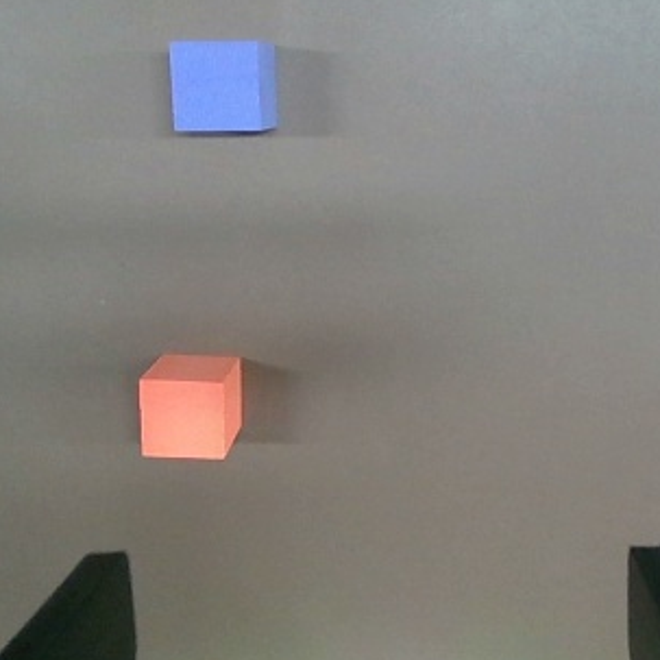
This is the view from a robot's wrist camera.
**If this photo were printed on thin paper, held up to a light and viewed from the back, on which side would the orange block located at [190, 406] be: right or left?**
right

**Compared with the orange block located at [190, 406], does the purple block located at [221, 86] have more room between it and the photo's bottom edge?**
yes

